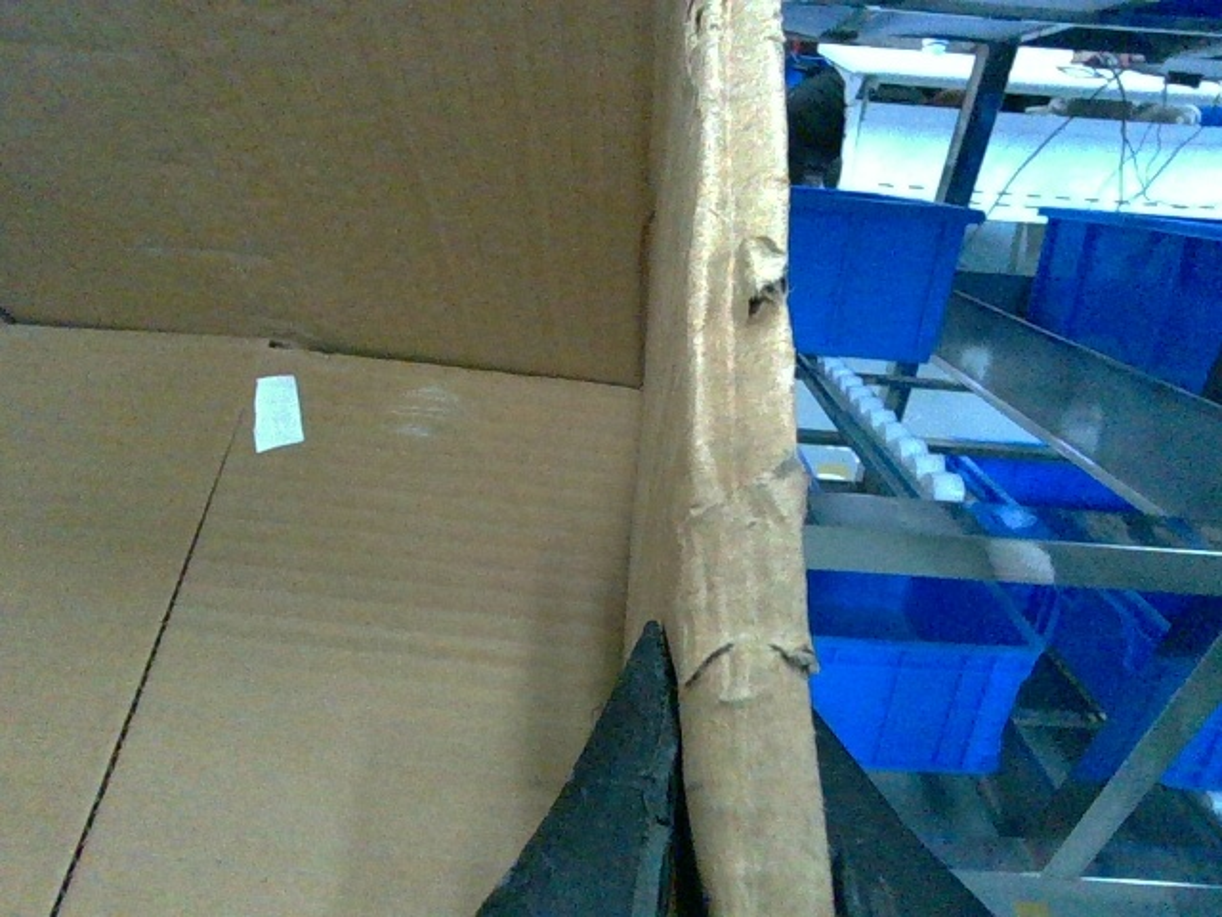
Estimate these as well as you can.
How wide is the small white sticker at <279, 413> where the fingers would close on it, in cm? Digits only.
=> 1.8
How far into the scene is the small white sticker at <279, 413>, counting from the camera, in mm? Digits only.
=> 290
